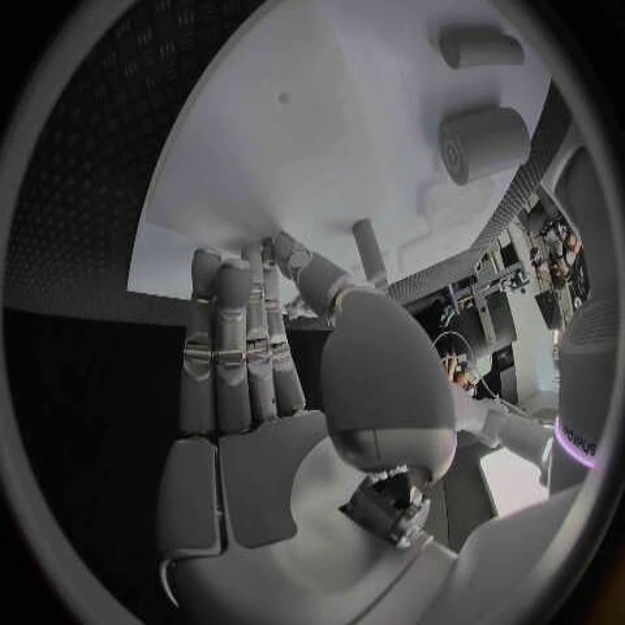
Report the depth value at the point at [292, 205].
[A] 11.6 cm
[B] 4.6 cm
[C] 7.3 cm
Answer:
A
Which would the camera see as farther away: the point at [425, 138] or the point at [350, 266]?
[A] the point at [350, 266]
[B] the point at [425, 138]
Answer:
A
How far is the point at [435, 150] from where the picture was taken?
[A] 53.8 cm
[B] 15.7 cm
[C] 8.5 cm
[D] 29.1 cm
Answer:
C
More than 20 cm between the camera and the point at [232, 220]?
[A] Yes
[B] No
Answer:
B
Looking at this photo, what's the depth of the point at [257, 238]?
[A] 55.8 cm
[B] 27.4 cm
[C] 13.4 cm
[D] 113.7 cm
Answer:
C
If I'm looking through this camera, how far away is the point at [182, 186]?
[A] 5.0 cm
[B] 10.1 cm
[C] 7.1 cm
[D] 3.6 cm
Answer:
C
How far apart are the point at [257, 238] and the point at [182, 186] in real space, point to point?
[A] 4.8 cm
[B] 6.9 cm
Answer:
B
